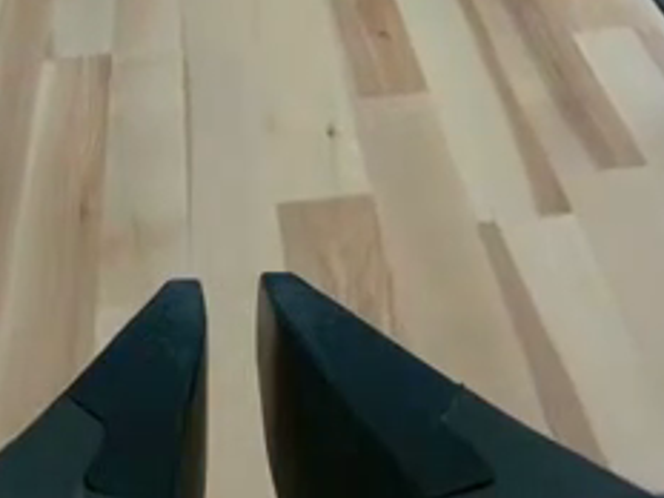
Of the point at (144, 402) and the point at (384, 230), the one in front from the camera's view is the point at (144, 402).
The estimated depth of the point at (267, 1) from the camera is 60.3 centimetres.
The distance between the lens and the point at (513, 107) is 52.6 centimetres.
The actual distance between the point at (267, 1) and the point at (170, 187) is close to 18.2 centimetres.
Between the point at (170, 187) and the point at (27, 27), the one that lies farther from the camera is the point at (27, 27).
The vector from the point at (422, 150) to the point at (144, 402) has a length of 43.9 centimetres.
